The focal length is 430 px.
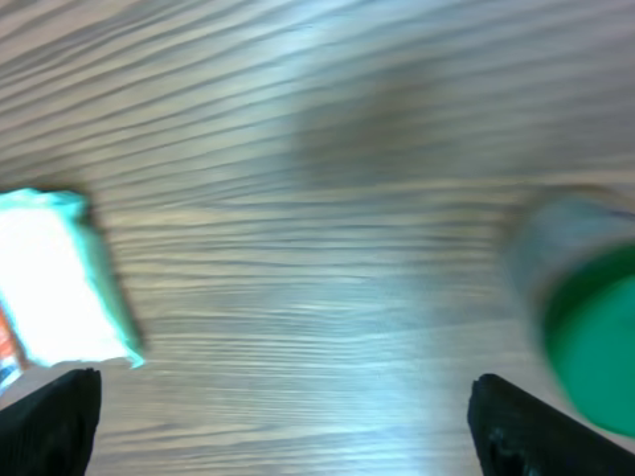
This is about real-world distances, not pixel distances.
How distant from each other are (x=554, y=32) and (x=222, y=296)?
20.8 centimetres

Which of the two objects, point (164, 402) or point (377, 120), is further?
point (164, 402)

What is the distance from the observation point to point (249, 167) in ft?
0.720

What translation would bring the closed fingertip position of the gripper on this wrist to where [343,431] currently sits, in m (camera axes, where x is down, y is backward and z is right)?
(0.094, -0.190, 0.024)

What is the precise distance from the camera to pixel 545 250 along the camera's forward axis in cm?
17.4

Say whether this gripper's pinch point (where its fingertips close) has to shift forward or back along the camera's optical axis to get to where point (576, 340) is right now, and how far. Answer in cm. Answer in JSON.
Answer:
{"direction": "forward", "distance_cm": 4.7}

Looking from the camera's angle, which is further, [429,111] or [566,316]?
[429,111]

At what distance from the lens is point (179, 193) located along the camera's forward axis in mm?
230

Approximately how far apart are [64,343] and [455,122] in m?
0.264

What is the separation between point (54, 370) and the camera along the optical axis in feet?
0.987

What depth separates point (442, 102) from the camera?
196 millimetres

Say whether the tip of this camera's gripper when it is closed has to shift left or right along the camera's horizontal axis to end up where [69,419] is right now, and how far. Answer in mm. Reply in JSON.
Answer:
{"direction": "left", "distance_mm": 41}

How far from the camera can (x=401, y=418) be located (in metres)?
0.274

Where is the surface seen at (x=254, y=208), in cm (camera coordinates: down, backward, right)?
(-1.6, -22.8, -3.4)

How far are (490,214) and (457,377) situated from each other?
0.332ft

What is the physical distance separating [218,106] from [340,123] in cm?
6.1

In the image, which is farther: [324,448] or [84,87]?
[324,448]

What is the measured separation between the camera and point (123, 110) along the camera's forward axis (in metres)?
0.215

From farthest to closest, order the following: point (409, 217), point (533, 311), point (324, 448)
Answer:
point (324, 448), point (409, 217), point (533, 311)

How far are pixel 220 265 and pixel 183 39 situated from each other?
4.73 inches

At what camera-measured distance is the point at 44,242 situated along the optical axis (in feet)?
0.749

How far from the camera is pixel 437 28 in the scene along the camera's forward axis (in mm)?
184

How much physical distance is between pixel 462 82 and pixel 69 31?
18.9 centimetres

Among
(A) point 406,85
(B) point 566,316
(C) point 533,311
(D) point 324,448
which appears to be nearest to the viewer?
(B) point 566,316

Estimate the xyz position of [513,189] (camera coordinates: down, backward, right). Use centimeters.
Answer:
(-2.3, -20.8, 9.2)

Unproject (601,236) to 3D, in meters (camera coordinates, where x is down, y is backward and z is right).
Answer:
(-0.001, -0.161, 0.102)

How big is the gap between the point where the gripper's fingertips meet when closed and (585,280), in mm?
109
